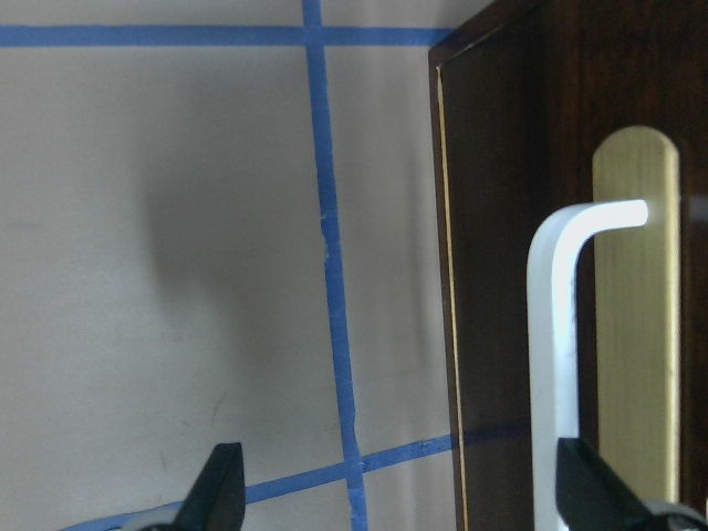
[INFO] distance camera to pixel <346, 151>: 28.1 cm
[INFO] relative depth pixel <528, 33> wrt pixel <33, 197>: -3.7 cm
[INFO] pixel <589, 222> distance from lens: 14.4 cm
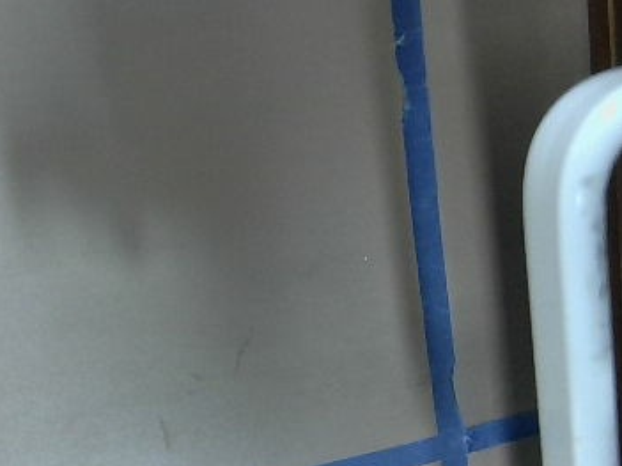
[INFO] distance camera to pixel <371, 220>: 27.9 cm
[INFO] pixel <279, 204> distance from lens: 27.1 cm
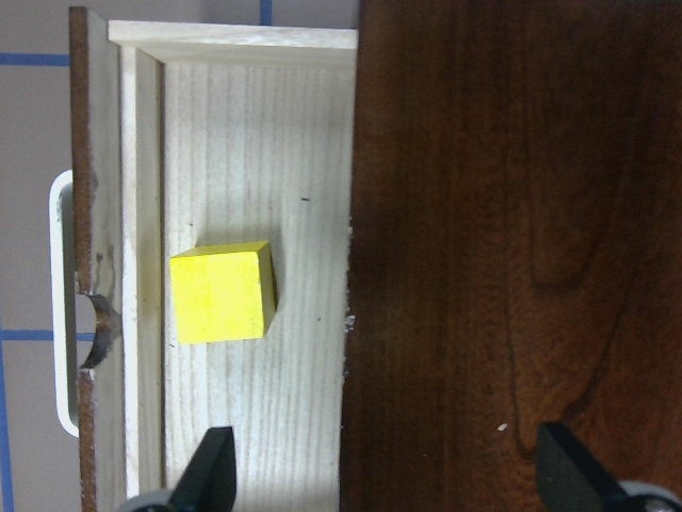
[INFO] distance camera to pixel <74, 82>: 23.8 cm
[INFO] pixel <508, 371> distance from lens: 25.0 cm
